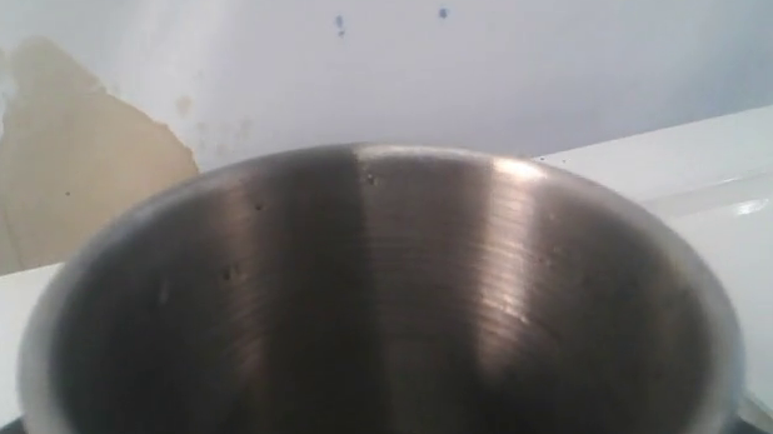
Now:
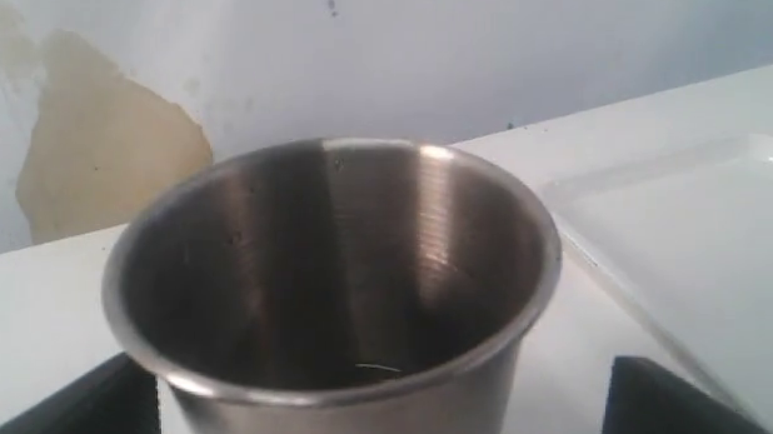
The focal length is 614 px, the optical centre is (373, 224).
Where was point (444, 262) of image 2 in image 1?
[515, 313]
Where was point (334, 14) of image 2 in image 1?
[341, 33]
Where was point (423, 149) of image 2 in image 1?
[492, 162]
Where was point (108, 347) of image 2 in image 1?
hidden
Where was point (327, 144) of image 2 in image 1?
[359, 151]
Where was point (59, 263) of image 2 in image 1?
[17, 301]
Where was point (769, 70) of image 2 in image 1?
out of view
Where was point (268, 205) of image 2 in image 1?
[278, 230]
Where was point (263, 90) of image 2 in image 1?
[261, 113]
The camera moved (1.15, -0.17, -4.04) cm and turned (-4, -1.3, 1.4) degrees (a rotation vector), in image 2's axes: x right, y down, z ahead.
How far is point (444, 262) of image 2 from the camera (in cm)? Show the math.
In image 1: (515, 313)
Lens distortion: small
With the camera's turn undone = (515, 313) rotated by (4, 1.3, -1.4) degrees = (530, 266)
Shift in x = 530 - 444 = 86 px
Pixels from centre = 530 - 373 = 157 px
Depth = (focal length * move right - pixels from centre * move ahead) / shift = (614 * 1.15 - 157 * (-4.04)) / 86 = (706.1 - (-634.28)) / 86 = 1340.38 / 86 = 15.6 cm
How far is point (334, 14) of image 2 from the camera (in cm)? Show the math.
In image 1: (341, 33)
Lens distortion: small
With the camera's turn undone = (341, 33) rotated by (4, 1.3, -1.4) degrees = (349, -14)
Shift in y = -14 - 14 = -28 px
Pixels from centre = -14 - 224 = -238 px
Depth = (focal length * move down - pixels from centre * move ahead) / shift = (614 * (-0.17) - (-238) * (-4.04)) / (-28) = (-104.38 - 961.52) / (-28) = -1065.9 / (-28) = 38.1 cm
